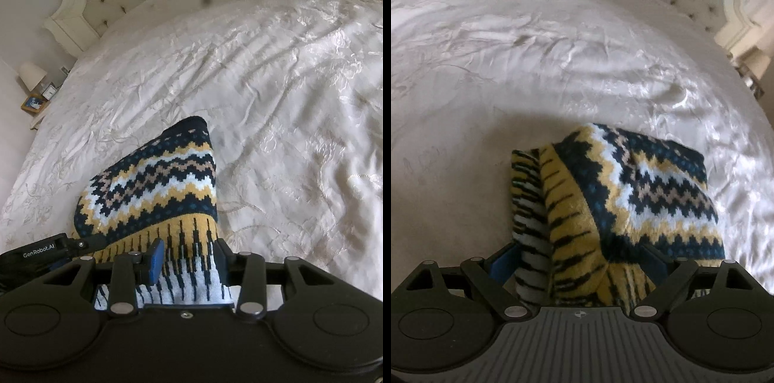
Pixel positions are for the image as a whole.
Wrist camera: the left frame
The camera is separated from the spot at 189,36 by 55.0 centimeters.
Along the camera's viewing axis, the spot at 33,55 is 121.3 centimeters out.
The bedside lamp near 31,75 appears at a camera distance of 123.7 centimeters.
